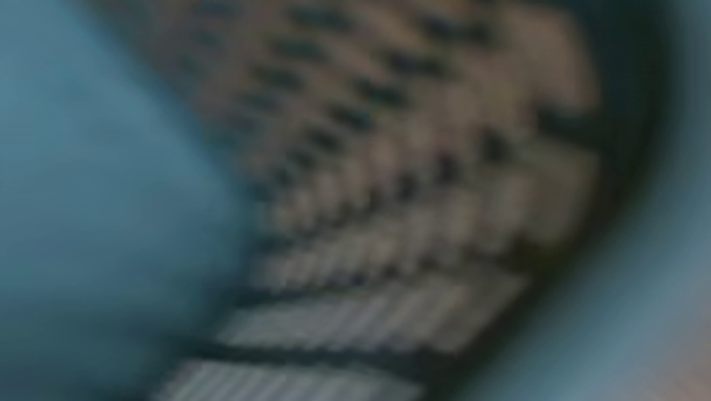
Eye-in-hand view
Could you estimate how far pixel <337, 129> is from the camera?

Around 31.7 centimeters.

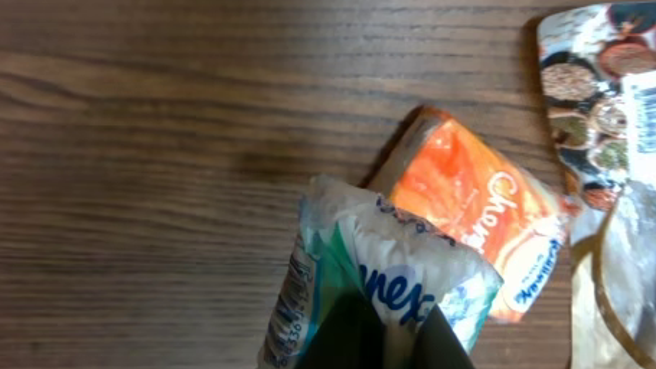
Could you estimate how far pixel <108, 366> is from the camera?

Around 20.3 centimeters.

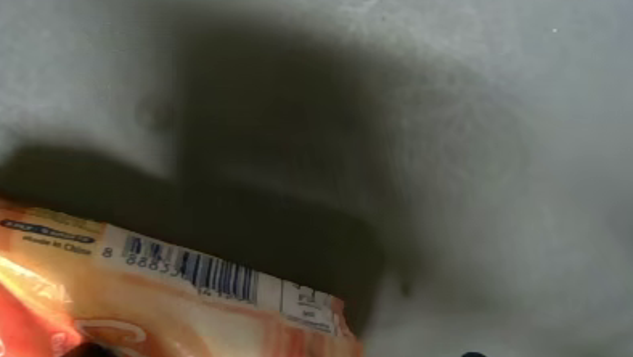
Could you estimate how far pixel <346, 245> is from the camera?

Around 10.4 centimeters.

